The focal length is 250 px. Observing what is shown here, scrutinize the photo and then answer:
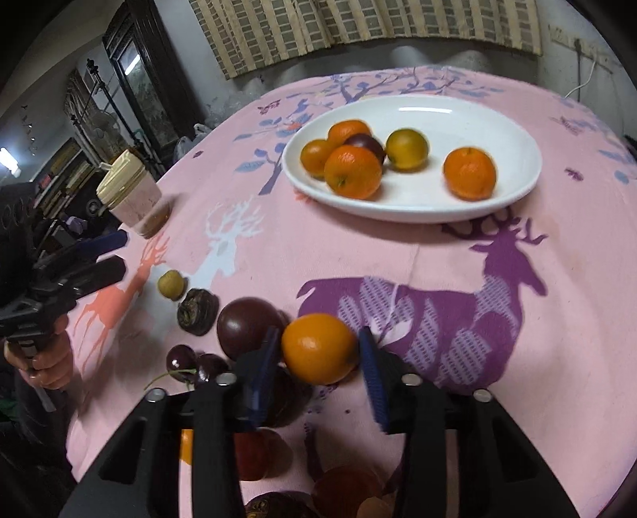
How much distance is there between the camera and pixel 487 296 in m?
0.120

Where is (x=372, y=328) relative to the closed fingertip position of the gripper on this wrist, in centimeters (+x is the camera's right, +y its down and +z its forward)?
(2.8, -0.5, 0.4)

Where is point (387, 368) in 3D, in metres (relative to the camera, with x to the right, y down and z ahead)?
(0.026, 0.037, 0.086)

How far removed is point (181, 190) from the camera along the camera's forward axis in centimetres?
33.9

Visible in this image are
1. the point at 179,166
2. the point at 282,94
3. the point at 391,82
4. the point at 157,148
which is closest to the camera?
the point at 391,82

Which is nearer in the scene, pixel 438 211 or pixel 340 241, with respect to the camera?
pixel 438 211

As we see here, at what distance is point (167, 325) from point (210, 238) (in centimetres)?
9.9

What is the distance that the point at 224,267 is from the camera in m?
0.203

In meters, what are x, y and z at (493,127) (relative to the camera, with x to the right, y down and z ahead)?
(0.193, -0.159, 0.185)

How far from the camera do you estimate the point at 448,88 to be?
0.980ft

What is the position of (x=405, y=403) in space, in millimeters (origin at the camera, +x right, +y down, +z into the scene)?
(29, 45, 71)

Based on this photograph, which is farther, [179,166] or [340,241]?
[179,166]

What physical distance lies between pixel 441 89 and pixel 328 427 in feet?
1.601

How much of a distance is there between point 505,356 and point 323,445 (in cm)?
10.8

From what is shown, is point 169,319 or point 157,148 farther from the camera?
point 157,148

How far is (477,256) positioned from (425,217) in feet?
0.151

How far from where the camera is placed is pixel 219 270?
0.665 ft

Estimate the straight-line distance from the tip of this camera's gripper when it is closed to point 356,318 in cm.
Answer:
2.5

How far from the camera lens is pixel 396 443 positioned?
0.313 feet

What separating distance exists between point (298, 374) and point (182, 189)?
364mm

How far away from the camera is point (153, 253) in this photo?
25.6 cm

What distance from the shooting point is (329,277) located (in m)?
0.162

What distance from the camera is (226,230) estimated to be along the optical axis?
0.231 meters

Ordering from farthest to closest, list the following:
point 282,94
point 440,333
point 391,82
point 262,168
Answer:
point 282,94 → point 391,82 → point 262,168 → point 440,333

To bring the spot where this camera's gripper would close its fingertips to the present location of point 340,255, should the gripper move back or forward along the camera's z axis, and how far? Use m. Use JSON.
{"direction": "forward", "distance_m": 0.040}

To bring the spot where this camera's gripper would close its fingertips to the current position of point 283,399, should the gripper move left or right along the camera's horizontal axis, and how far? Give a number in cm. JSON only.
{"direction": "left", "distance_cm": 2.0}

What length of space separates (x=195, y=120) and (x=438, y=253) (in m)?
1.680
